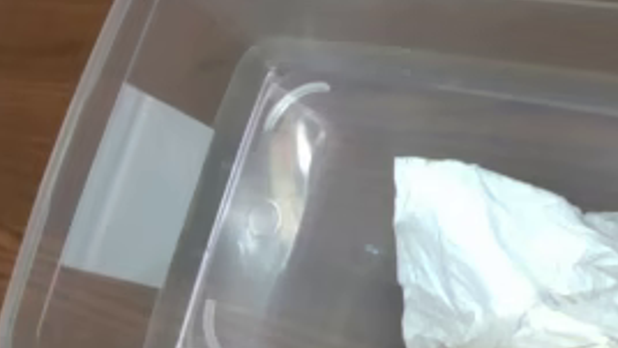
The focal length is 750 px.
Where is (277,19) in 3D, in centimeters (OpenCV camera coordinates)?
(-1.3, -7.0, 34.6)

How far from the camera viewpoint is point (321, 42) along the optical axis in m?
0.36

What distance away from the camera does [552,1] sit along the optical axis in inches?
9.45

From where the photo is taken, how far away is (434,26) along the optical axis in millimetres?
298

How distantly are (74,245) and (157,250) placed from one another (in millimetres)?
47

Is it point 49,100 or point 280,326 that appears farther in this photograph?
point 49,100

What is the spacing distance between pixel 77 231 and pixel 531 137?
19.7 cm

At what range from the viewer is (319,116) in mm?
377

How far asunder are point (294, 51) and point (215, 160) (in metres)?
0.07

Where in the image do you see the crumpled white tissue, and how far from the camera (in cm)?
(552, 319), 26.3 cm

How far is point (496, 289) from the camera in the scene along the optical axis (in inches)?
10.69

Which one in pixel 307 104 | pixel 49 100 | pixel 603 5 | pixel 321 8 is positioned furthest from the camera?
pixel 49 100

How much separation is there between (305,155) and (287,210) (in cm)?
2.9

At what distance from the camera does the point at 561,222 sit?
0.27 metres

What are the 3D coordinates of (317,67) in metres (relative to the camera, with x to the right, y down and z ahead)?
(0.005, -0.053, 0.378)

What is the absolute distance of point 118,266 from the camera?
0.34m

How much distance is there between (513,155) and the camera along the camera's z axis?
1.060ft

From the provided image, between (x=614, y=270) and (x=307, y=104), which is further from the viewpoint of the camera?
(x=307, y=104)
